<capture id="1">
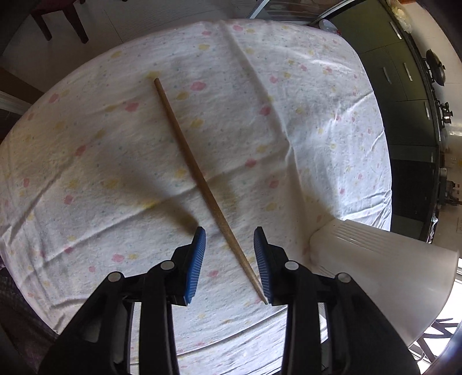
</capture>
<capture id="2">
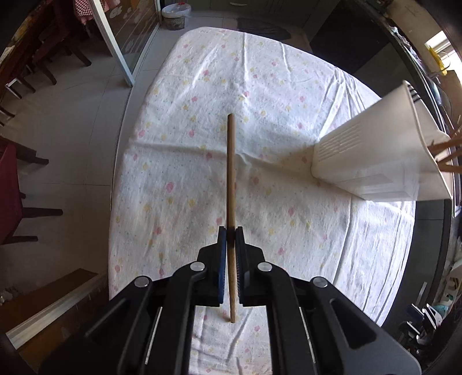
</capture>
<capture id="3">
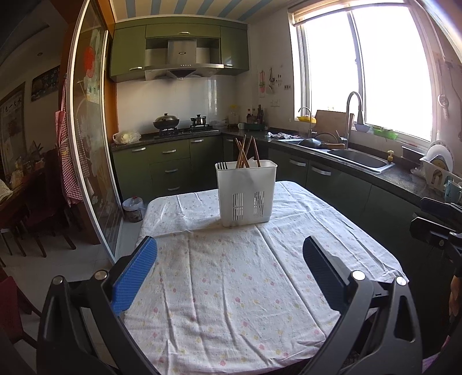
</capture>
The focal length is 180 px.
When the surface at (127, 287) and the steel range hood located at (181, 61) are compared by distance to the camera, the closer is the surface at (127, 287).
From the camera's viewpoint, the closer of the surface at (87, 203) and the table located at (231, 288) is the table located at (231, 288).
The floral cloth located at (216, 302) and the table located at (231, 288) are 4 cm apart.
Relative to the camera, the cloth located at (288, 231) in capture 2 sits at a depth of 21 cm.
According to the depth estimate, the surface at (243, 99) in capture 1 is 13 cm from the camera.
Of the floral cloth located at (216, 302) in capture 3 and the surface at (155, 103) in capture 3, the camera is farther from the surface at (155, 103) in capture 3.
